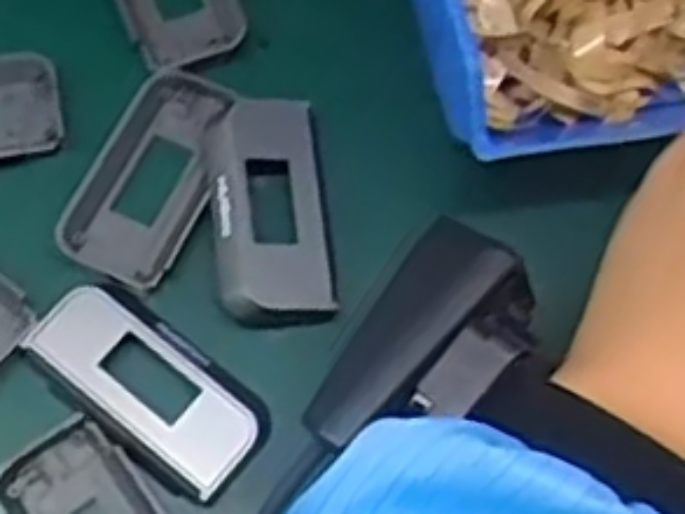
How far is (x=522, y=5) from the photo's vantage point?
428 millimetres

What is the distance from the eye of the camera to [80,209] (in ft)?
1.359

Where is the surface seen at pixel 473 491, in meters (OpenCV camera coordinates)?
(0.029, 0.052, 0.298)

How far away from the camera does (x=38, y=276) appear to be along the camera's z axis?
410 millimetres

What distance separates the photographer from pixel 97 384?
15.55 inches

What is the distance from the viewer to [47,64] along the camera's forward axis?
43.9 centimetres

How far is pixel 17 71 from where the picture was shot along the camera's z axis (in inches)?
17.27

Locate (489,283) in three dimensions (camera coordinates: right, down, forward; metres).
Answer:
(0.038, 0.007, 0.340)

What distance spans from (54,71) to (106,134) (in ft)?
0.103

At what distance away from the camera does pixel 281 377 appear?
15.89 inches

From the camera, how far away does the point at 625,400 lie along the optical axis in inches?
12.88

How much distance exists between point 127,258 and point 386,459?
5.59 inches

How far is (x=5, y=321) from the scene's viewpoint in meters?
0.406

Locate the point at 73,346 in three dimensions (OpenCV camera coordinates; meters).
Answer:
(-0.081, 0.027, 0.397)
